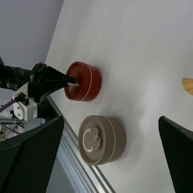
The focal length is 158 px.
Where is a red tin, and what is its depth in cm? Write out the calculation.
Pixel: (83, 81)
Opposite edges: (81, 100), (85, 63)
Span in pixels = √((85 - 81)² + (100 - 63)²) = 37 px
Physical span ≈ 10.8 cm
Depth = focal length × physical span / span in pixels = 158 × 10.8 / 37 = 46.1 cm
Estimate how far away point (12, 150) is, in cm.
7.4
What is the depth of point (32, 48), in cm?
83.3
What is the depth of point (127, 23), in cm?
41.8
